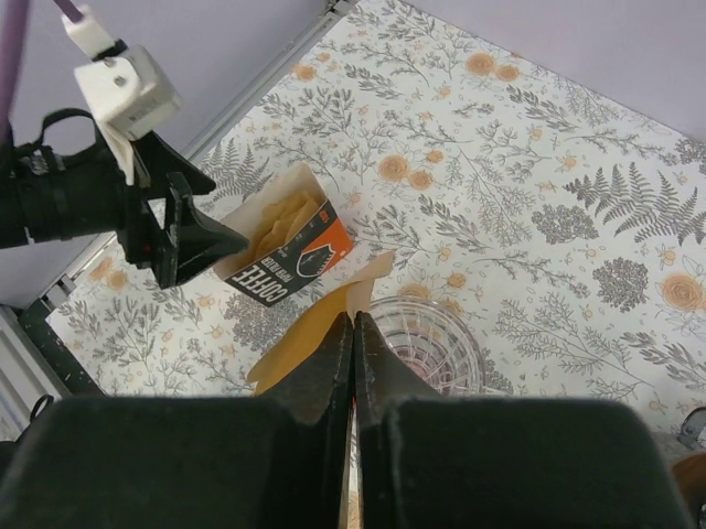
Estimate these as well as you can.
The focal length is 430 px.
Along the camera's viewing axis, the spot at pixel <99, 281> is 23.5 in out.
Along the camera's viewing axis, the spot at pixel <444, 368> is 18.8 in out.
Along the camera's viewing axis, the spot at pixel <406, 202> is 21.8 in out.
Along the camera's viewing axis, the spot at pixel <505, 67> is 23.5 in out.
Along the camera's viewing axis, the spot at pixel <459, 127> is 22.8 in out.
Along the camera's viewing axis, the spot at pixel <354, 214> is 22.1 in out.
